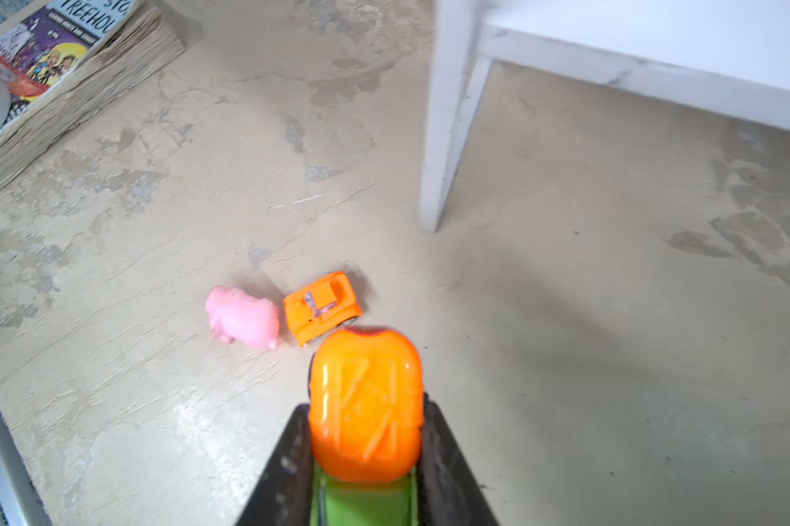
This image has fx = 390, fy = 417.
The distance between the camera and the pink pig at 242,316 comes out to twenty-two centimetres.
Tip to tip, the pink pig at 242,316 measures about four centimetres.
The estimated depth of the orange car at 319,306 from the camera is twenty-two centimetres.
